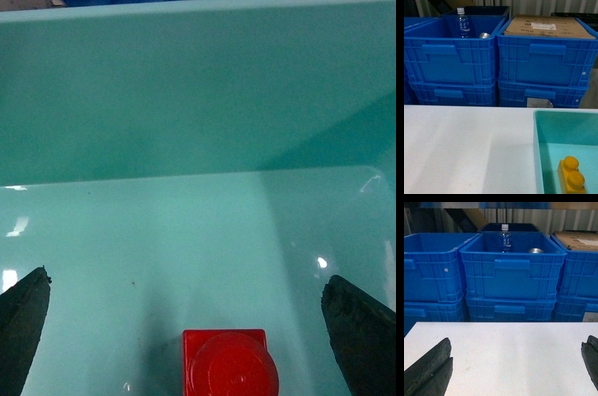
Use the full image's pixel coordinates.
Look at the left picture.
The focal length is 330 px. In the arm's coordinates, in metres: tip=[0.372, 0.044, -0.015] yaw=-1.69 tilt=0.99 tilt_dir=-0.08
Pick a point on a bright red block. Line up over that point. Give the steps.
Bright red block: at (229, 364)
Going straight down, the gripper lands at: (180, 315)
Error right in the image ~ 0.013 m
Error up in the image ~ -0.024 m
Image right, in the arm's axes = (cos(yaw), sin(yaw)) = (cos(-1.69), sin(-1.69)) = (-0.119, -0.993)
Image up, in the arm's axes = (-sin(yaw), cos(yaw)) = (0.993, -0.119)
Move = error right * image right + error up * image up = 0.013 * (-0.119, -0.993) + (-0.024) * (0.993, -0.119) = (-0.025, -0.010) m
New position = tip + move = (0.372, 0.044) + (-0.025, -0.010) = (0.347, 0.034) m
Distance to move = sqrt((-0.025)**2 + (-0.010)**2) = 0.027 m
Lined up before the move (within 0.02 m)? 0.027 >= 0.02, so no
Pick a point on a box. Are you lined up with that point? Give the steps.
Box: at (135, 124)
Going straight down, the gripper lands at: (180, 315)
Error right in the image ~ -0.020 m
Error up in the image ~ 0.076 m
Image right, in the arm's axes = (cos(yaw), sin(yaw)) = (cos(-1.69), sin(-1.69)) = (-0.119, -0.993)
Image up, in the arm's axes = (-sin(yaw), cos(yaw)) = (0.993, -0.119)
Move = error right * image right + error up * image up = -0.020 * (-0.119, -0.993) + 0.076 * (0.993, -0.119) = (0.078, 0.011) m
New position = tip + move = (0.372, 0.044) + (0.078, 0.011) = (0.450, 0.055) m
Distance to move = sqrt(0.078**2 + 0.011**2) = 0.079 m
Lined up (within 0.02 m)? 0.079 >= 0.02, so no
